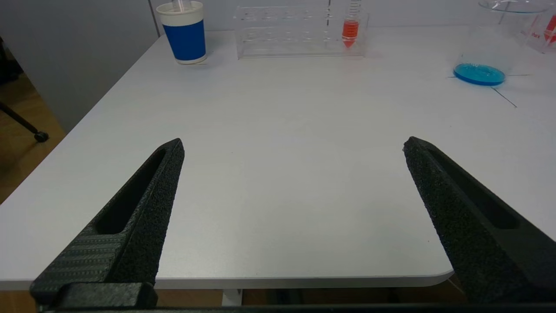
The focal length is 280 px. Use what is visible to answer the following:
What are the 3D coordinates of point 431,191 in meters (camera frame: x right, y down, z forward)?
(0.056, 0.013, 0.100)

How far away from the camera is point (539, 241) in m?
0.069

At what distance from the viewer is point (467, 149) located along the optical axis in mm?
311

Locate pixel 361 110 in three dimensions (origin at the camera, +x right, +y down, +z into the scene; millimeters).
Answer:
(116, -59, 379)

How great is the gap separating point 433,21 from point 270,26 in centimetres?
39.3

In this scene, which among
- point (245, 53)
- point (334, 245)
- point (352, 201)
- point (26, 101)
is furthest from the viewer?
point (26, 101)

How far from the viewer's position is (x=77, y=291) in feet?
0.193

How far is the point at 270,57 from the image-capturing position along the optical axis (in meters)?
0.532

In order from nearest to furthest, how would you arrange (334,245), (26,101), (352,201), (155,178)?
(155,178)
(334,245)
(352,201)
(26,101)

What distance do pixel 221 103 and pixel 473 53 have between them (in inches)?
15.09

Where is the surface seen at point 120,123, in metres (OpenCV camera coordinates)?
(-0.210, -0.041, 0.376)

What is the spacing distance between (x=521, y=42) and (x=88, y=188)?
1.892 ft

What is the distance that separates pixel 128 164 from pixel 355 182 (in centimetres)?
24.9

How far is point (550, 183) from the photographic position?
0.271m

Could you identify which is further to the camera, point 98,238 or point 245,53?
point 245,53

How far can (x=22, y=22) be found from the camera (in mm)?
709

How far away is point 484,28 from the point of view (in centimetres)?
38.8

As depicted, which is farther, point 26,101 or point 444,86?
point 26,101

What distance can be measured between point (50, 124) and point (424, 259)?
2.172 m

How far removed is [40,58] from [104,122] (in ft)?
2.065

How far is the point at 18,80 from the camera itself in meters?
2.223

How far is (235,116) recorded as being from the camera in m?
0.378

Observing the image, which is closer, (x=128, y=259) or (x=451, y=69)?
(x=128, y=259)
